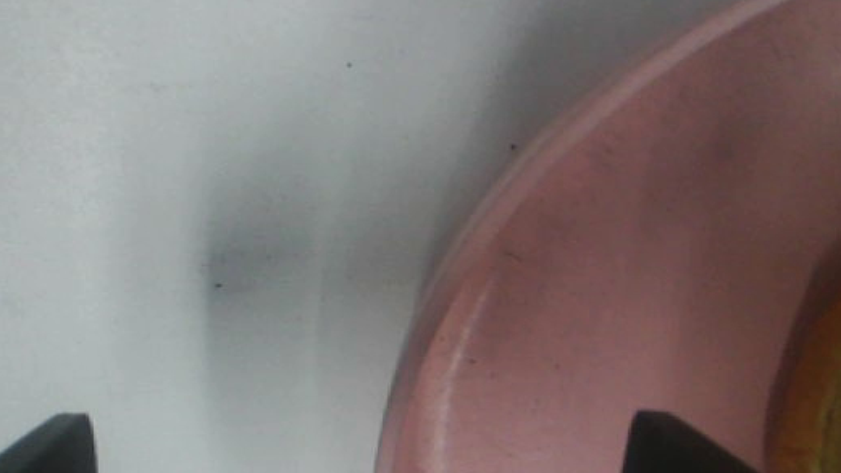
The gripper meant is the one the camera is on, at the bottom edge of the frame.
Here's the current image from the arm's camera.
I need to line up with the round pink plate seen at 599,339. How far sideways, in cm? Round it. Right: 5 cm
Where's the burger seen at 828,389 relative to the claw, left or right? Right
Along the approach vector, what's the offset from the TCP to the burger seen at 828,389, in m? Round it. 0.03 m
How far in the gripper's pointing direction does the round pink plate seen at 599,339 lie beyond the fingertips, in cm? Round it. 5 cm
